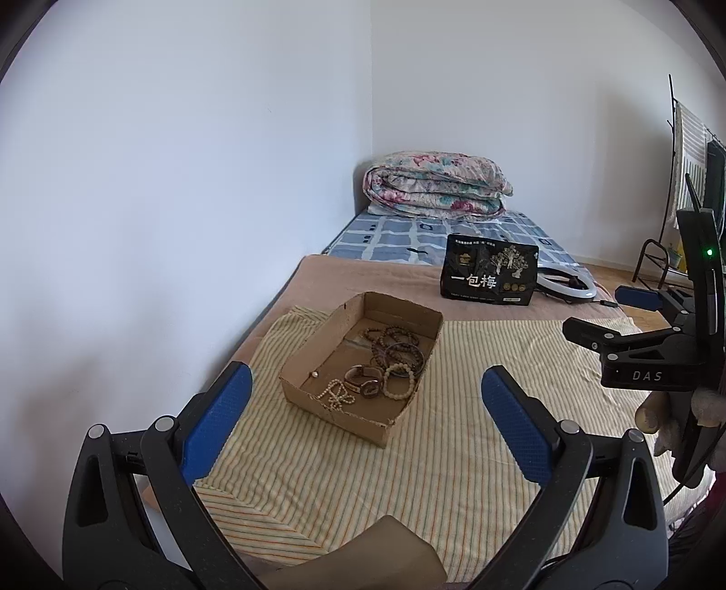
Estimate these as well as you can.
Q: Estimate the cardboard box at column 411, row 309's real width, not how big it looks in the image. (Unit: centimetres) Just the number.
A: 18.2
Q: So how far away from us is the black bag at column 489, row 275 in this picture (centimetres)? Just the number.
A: 60.8
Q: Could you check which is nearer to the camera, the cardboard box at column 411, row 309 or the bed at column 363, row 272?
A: cardboard box
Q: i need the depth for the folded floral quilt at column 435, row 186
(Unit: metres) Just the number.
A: 1.260
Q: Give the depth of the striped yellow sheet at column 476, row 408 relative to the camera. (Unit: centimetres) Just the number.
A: 36.5
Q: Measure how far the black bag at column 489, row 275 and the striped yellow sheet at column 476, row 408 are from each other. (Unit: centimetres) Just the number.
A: 34.3
